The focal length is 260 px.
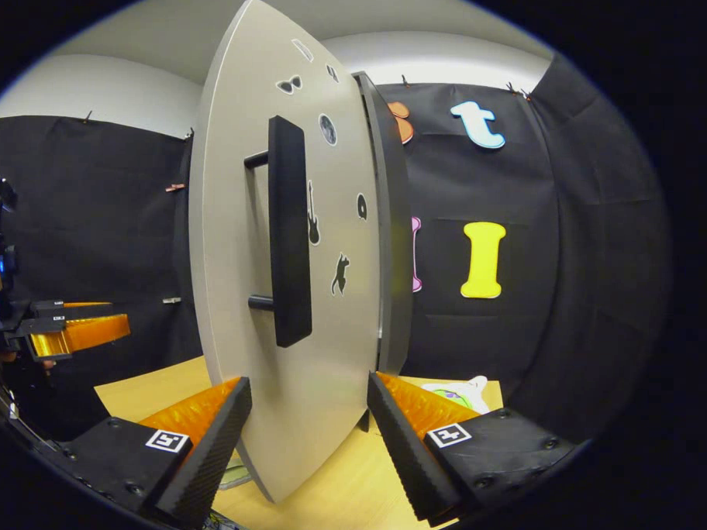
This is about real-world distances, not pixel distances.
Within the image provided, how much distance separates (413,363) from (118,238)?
5.123 feet

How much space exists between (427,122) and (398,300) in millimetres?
803

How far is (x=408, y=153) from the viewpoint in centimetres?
83.7

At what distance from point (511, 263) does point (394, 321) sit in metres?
0.606

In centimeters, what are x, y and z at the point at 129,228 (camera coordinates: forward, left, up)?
(89.1, 114.0, 22.8)

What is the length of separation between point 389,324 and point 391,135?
456 millimetres

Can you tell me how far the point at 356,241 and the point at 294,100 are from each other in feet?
0.693

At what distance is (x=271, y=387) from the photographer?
0.165 m

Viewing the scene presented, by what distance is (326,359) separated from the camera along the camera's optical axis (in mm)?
253

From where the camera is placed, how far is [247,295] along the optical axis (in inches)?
5.72

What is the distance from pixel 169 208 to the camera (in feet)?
3.416

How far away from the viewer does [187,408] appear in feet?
0.270

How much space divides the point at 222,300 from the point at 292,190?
89 millimetres

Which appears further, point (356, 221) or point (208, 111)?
point (356, 221)

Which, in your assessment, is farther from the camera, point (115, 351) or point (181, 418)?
point (115, 351)

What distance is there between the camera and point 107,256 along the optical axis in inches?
31.69

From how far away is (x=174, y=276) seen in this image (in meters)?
1.080

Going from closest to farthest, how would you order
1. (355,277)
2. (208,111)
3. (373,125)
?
1. (208,111)
2. (355,277)
3. (373,125)

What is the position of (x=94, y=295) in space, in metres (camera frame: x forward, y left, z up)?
(0.747, 1.316, -0.186)

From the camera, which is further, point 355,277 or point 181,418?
point 355,277

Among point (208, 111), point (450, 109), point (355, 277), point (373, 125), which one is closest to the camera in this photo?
point (208, 111)

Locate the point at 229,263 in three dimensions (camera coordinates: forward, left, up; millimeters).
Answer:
(132, 72, 1)

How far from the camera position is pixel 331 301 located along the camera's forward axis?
26.0cm
